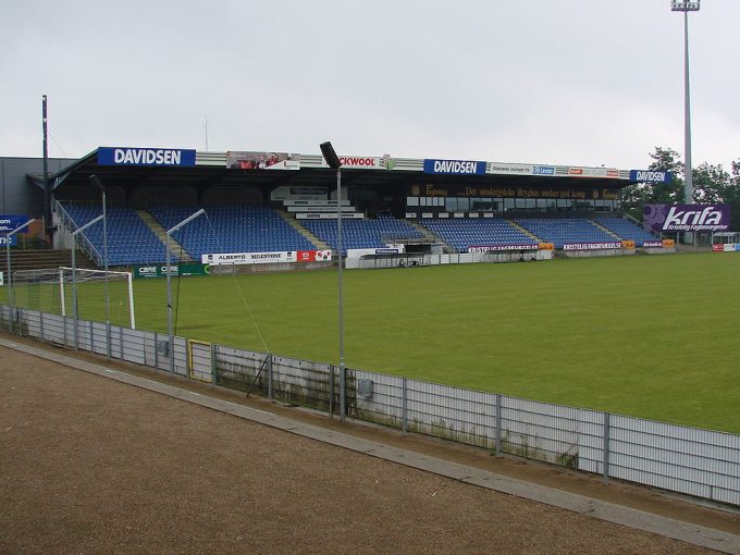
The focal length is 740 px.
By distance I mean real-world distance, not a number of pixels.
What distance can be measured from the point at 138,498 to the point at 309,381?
20.1 feet

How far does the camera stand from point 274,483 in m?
11.4

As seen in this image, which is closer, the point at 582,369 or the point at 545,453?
the point at 545,453

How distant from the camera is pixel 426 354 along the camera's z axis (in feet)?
73.5

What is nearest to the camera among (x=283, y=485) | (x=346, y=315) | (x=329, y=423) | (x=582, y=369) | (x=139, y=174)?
(x=283, y=485)

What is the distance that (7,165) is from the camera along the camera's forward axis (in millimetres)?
67157

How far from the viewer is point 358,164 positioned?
2781 inches

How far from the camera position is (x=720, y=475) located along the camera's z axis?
401 inches

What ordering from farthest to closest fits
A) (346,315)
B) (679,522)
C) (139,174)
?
1. (139,174)
2. (346,315)
3. (679,522)

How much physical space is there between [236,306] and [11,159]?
137 ft

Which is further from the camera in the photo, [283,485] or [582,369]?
[582,369]

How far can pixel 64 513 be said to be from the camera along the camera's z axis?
10.4 metres

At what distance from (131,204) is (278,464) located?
62685 millimetres

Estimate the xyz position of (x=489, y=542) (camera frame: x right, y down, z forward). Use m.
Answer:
(1.47, 3.26, 9.08)

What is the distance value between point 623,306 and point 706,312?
3.86 metres

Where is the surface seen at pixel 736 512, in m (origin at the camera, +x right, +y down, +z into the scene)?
(5.02, 3.22, 10.01)

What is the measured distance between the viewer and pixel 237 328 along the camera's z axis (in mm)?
28724

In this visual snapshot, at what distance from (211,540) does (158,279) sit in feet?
163

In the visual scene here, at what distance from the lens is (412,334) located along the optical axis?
26.3 meters

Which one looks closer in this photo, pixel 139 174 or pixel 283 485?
pixel 283 485

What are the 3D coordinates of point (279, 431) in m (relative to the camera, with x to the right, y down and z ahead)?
(-1.77, 3.01, 14.59)

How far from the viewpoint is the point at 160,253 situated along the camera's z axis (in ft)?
205

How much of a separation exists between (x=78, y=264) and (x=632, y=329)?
4429 centimetres
